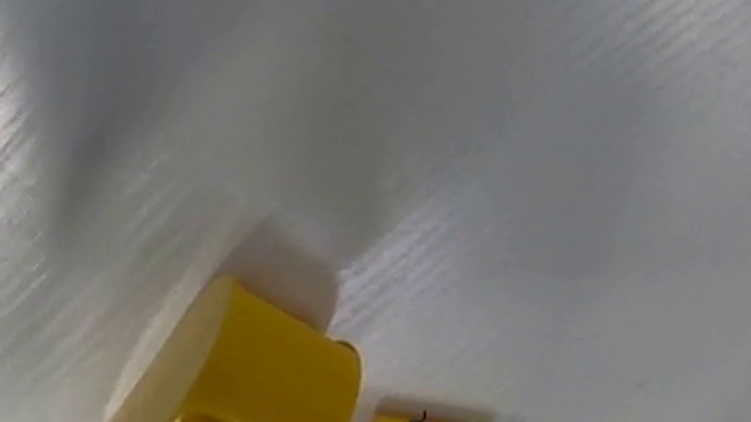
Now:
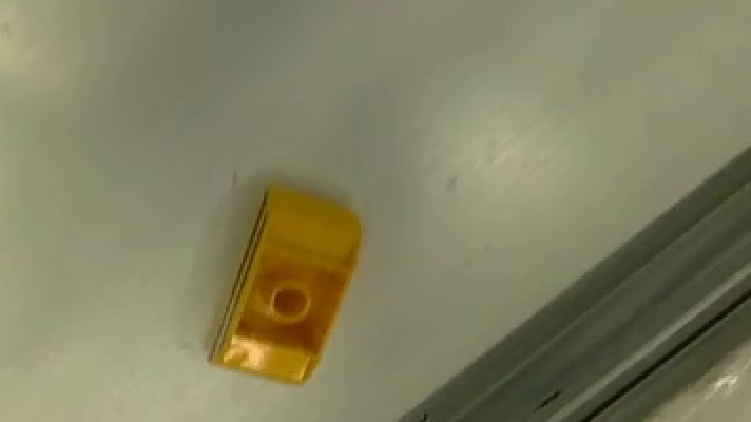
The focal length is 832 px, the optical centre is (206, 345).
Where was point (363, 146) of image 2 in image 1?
[511, 354]
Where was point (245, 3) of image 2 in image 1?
[328, 198]
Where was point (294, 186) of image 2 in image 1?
[413, 409]
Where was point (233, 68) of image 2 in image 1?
[316, 281]
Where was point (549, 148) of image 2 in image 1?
out of view
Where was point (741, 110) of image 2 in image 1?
out of view
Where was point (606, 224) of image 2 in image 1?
out of view
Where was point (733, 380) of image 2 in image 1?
out of view
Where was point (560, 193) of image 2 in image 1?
out of view
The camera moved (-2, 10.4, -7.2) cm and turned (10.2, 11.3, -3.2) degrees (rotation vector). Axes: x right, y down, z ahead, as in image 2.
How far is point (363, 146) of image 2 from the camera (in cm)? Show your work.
Same point in image 1: (511, 354)
Lens distortion: small
Without the rotation = (511, 354) rotated by (-10.2, -11.3, 3.2) degrees = (334, 512)
Parallax in y = 512 - 146 = 366 px
Pixels from centre = 512 - 345 = 167 px
Depth = (focal length · move down - pixels from centre · move ahead) / parallax = (832 · 10.4 - 167 · (-7.2)) / 366 = (8652.8 - (-1202.4)) / 366 = 9855.2 / 366 = 26.9 cm
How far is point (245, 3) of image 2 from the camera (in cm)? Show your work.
Same point in image 1: (328, 198)
Lens distortion: small
Without the rotation = (328, 198) rotated by (-10.2, -11.3, 3.2) degrees = (166, 351)
Parallax in y = 351 - 3 = 348 px
Pixels from centre = 351 - 345 = 6 px
Depth = (focal length · move down - pixels from centre · move ahead) / parallax = (832 · 10.4 - 6 · (-7.2)) / 348 = (8652.8 - (-43.2)) / 348 = 8696 / 348 = 25.0 cm
